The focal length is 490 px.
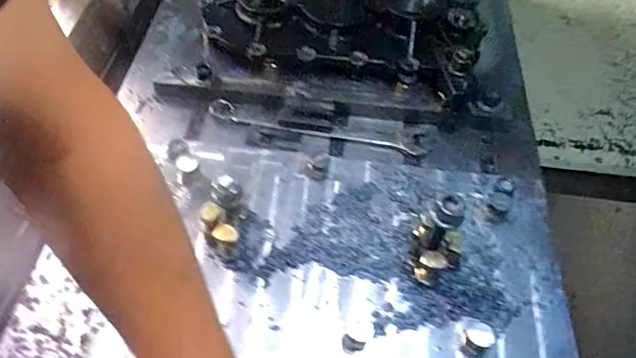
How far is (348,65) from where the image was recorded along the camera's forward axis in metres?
0.691

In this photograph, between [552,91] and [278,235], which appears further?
[552,91]

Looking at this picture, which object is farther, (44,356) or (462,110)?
(462,110)

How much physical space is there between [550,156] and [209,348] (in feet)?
3.938

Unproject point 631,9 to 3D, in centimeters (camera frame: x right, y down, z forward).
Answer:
(92.5, -50.4, 151.1)

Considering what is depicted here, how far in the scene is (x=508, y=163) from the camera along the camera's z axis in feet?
2.078

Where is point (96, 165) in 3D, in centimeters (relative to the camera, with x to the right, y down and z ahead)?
(-13.3, -0.8, 28.8)

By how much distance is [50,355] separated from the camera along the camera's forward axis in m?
0.493

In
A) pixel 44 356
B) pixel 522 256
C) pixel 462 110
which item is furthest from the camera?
pixel 462 110

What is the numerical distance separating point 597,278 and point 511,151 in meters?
0.543

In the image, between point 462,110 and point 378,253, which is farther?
point 462,110

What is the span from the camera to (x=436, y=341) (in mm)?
496

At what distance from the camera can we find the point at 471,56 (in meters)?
0.673

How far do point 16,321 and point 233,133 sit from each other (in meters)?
0.345

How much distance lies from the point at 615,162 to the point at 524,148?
859 mm

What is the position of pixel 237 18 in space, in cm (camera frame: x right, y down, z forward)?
(-12.3, -24.6, 74.1)

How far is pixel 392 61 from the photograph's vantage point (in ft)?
2.260

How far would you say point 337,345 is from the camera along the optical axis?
1.610 ft

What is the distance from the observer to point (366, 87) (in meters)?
0.696

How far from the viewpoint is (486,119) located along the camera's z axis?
0.679 meters

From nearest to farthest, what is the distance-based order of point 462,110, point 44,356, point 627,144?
point 44,356, point 462,110, point 627,144

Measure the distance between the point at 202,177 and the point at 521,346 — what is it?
1.291 ft

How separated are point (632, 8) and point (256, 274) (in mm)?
1528
